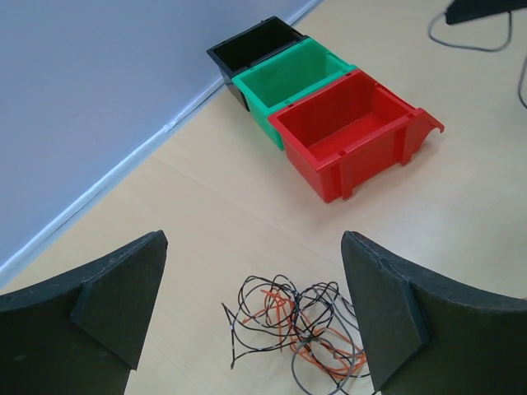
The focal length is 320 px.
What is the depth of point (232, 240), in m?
0.410
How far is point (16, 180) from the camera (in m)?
0.454
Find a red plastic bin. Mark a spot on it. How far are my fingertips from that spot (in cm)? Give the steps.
Where the fingertips would meet: pixel (253, 237), depth ≈ 14.9 cm
Red plastic bin: pixel (352, 129), depth ≈ 46.8 cm
Ahead = object depth − fingertip depth = 46.8 − 14.9 = 31.9 cm
Right of the fingertips ≈ 13.1 cm
Down from the fingertips ≈ -12.2 cm
Straight-line distance = √(ahead² + right² + down²) = √(31.9² + 13.1² + (-12.2)²) = 36.6 cm
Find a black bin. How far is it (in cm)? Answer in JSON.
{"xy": [235, 55], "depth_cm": 57.6}
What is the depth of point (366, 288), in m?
0.115
